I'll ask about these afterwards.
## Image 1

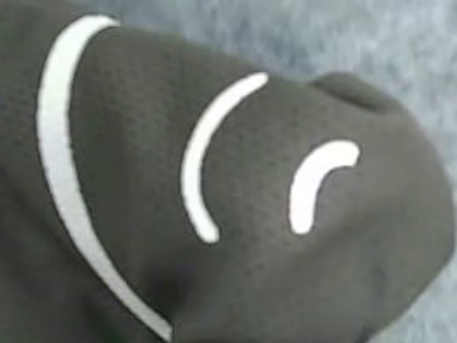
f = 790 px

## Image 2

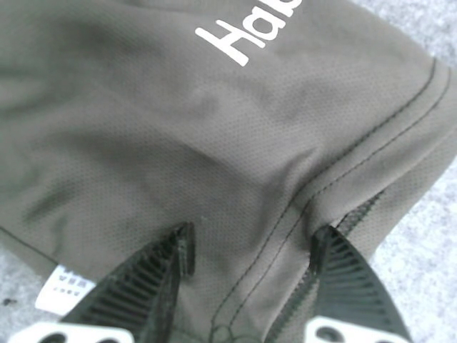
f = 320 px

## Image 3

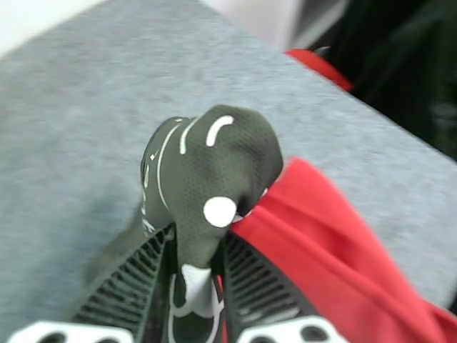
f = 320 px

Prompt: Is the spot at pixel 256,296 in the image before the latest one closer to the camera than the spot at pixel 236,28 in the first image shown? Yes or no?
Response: yes

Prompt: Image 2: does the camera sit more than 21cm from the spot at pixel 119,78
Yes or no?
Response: no

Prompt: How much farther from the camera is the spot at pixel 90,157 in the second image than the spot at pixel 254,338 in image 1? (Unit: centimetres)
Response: 2.2cm

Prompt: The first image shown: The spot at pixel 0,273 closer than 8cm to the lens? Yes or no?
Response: no

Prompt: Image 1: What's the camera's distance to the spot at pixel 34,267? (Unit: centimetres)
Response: 12.9cm

